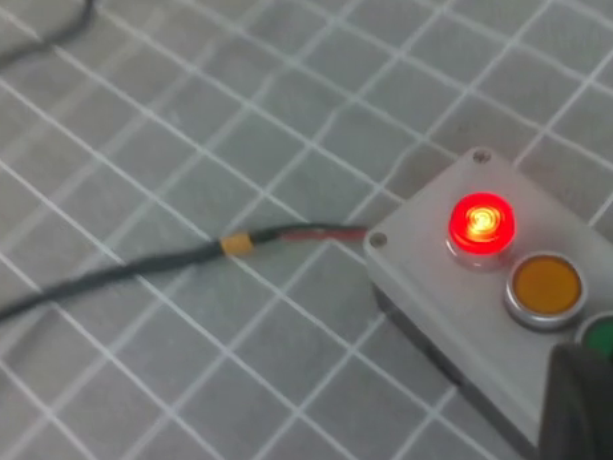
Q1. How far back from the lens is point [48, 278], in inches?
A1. 17.3 in

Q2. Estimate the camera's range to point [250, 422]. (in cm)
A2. 37.9 cm

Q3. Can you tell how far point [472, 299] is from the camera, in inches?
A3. 12.6 in

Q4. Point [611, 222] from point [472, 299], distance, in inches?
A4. 4.7 in

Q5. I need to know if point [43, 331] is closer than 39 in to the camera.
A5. yep

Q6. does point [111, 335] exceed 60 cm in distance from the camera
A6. nope

